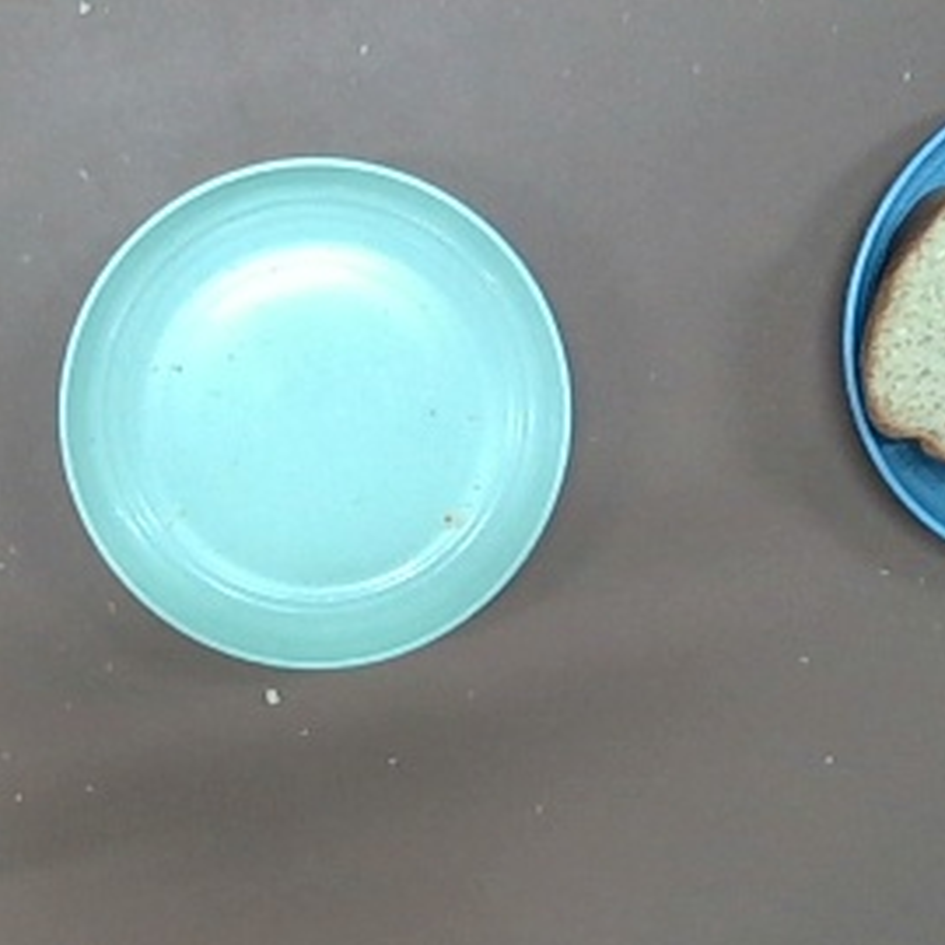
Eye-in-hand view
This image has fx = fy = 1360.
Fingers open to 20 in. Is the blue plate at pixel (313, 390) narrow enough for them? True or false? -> True.
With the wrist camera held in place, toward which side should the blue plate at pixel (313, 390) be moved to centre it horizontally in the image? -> Right.
